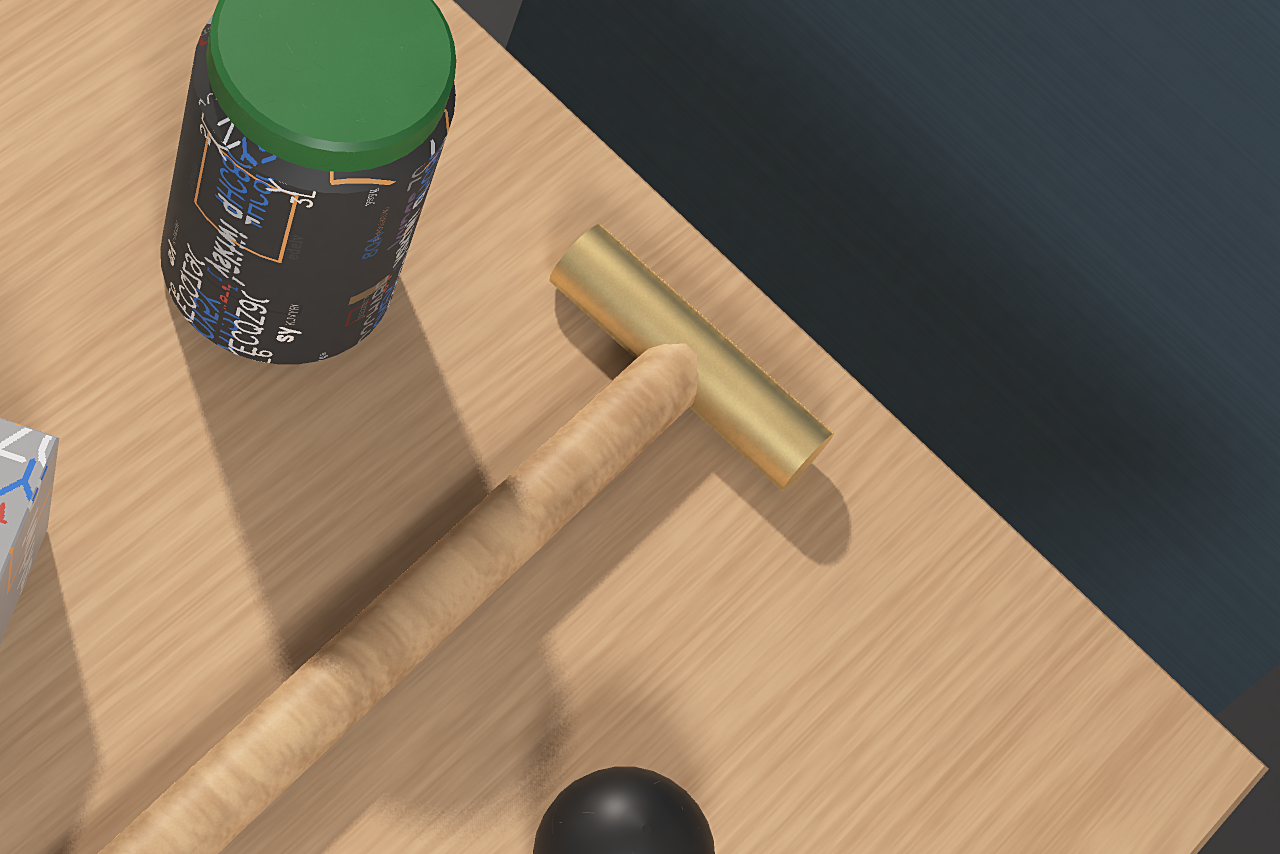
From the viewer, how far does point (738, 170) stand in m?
1.381

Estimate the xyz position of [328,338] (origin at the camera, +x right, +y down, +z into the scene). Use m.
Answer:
(-0.103, -0.029, 0.874)

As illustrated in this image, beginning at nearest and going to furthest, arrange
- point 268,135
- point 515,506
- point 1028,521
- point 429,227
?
1. point 268,135
2. point 515,506
3. point 429,227
4. point 1028,521

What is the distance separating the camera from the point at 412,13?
80.1cm

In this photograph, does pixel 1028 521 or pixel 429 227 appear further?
pixel 1028 521

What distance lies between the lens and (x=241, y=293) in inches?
33.33

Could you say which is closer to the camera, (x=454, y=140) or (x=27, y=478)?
(x=27, y=478)

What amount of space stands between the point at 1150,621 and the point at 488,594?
0.607 meters

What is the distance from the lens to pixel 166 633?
83.5 centimetres

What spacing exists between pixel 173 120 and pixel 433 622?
21.4 centimetres

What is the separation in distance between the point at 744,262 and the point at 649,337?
0.528 meters

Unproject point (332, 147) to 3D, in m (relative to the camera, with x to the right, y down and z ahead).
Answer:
(-0.090, -0.082, 0.774)

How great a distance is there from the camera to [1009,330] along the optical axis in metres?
1.306

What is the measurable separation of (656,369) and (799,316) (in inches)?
21.06

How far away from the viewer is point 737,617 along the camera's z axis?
88.9cm

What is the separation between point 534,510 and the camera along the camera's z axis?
2.821 ft

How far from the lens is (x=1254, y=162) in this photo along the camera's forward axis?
1124mm

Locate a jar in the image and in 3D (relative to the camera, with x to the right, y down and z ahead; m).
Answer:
(304, 169), at (-0.100, -0.077, 0.785)
